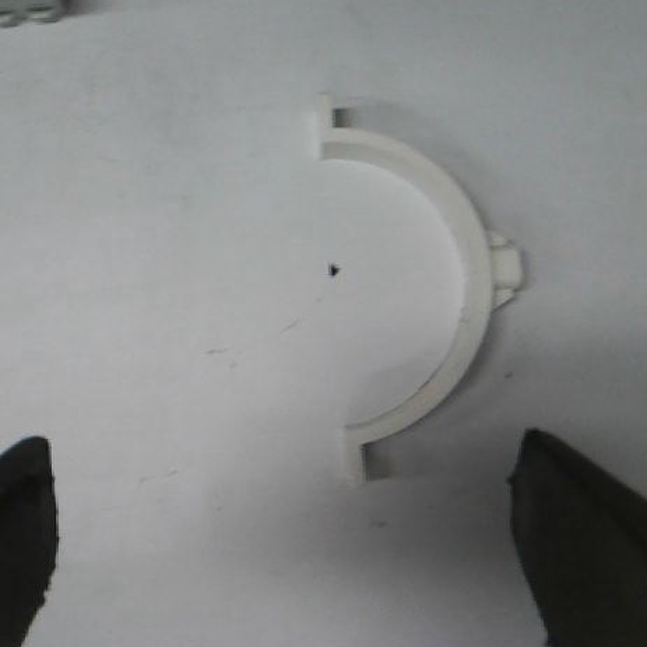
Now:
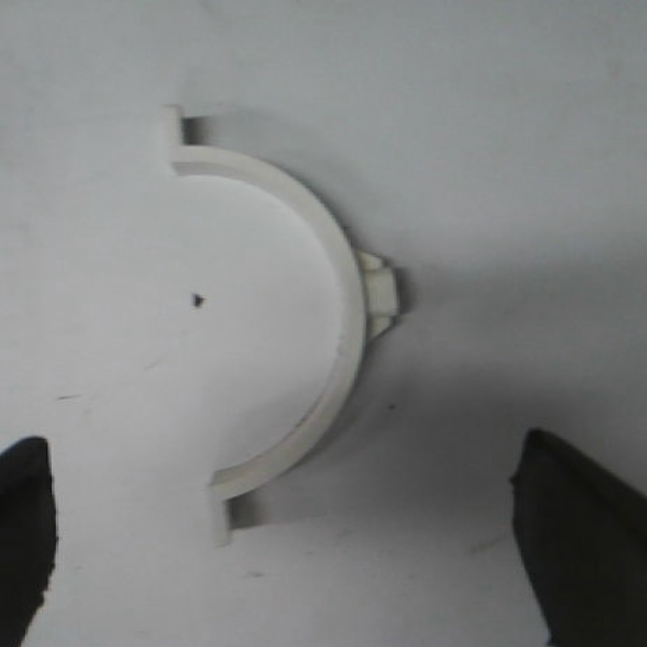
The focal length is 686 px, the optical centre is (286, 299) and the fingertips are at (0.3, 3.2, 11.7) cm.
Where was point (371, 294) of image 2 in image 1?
[498, 267]
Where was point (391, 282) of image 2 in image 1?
[517, 257]
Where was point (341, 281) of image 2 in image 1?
[465, 258]
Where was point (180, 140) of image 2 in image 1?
[333, 123]
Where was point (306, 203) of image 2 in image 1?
[442, 183]
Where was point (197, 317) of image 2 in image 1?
[332, 286]
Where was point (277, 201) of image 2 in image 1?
[409, 185]
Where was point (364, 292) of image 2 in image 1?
[491, 265]
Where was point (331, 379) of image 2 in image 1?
[454, 345]
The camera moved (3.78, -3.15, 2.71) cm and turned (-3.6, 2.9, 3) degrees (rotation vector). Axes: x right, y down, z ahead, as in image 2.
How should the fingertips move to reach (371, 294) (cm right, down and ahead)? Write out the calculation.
In image 1: (498, 267)
Lens distortion: small
Without the rotation = (498, 267) rotated by (3.6, -2.9, -3) degrees = (458, 214)
Shift in x = 458 − 371 = 87 px
Pixels from centre = 458 − 286 = 172 px
Depth = (focal length × move right − pixels from centre × move ahead) / shift = (686 × 3.78 − 172 × 2.71) / 87 = (2593.08 − 466.12) / 87 = 2126.96 / 87 = 24.4 cm
Right of the camera = (x − centre x) × depth / focal length = (371 − 286) × 24.4 / 686 = 3.0 cm
Down from the camera = (y − centre y) × depth / focal length = (294 − 299) × 24.4 / 686 = -0.2 cm
From the fingertips = (right, down, depth) − fingertips = (3.0, -0.2, 24.4) − (0.3, 3.2, 11.7) = (2.7, -3.4, 12.7) cm
Between the fingers? no
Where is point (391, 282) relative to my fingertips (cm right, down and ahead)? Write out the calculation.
In image 1: (517, 257)
Lens distortion: small
Without the rotation = (517, 257) rotated by (3.6, -2.9, -3) degrees = (477, 203)
Shift in x = 477 − 391 = 86 px
Pixels from centre = 477 − 286 = 191 px
Depth = (focal length × move right − pixels from centre × move ahead) / shift = (686 × 3.78 − 191 × 2.71) / 86 = (2593.08 − 517.61) / 86 = 2075.47 / 86 = 24.1 cm
Right of the camera = (x − centre x) × depth / focal length = (391 − 286) × 24.1 / 686 = 3.7 cm
Down from the camera = (y − centre y) × depth / focal length = (282 − 299) × 24.1 / 686 = -0.6 cm
From the fingertips = (right, down, depth) − fingertips = (3.7, -0.6, 24.1) − (0.3, 3.2, 11.7) = (3.4, -3.8, 12.4) cm
Between the fingers? no
